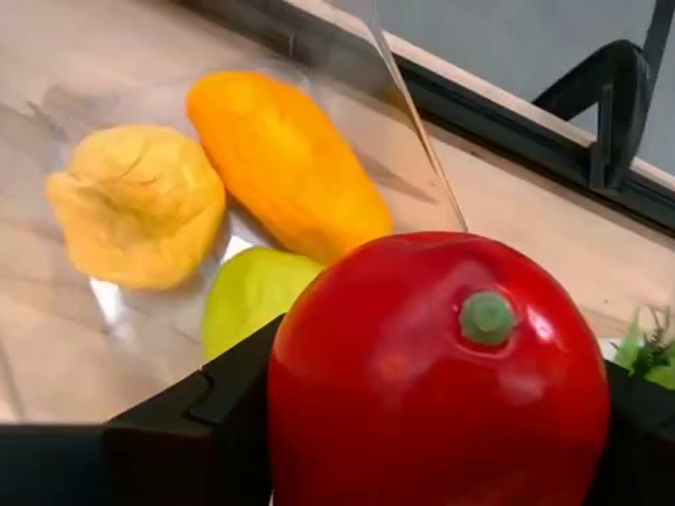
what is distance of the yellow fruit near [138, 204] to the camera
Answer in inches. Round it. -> About 7 inches.
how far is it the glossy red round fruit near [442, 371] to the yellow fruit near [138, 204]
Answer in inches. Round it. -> About 7 inches.
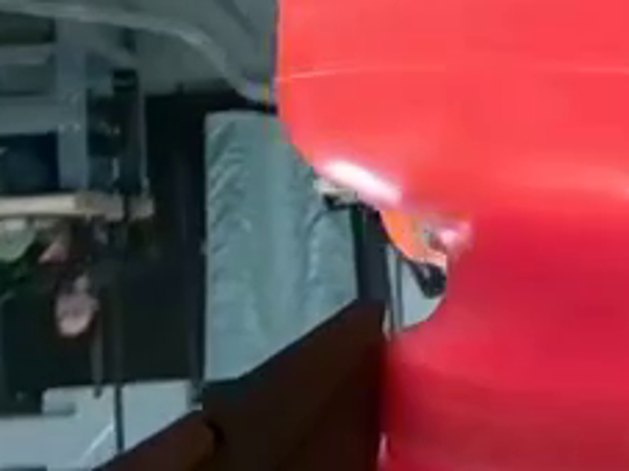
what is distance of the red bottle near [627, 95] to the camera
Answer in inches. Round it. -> About 3 inches.
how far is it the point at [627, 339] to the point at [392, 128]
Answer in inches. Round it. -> About 1 inch.
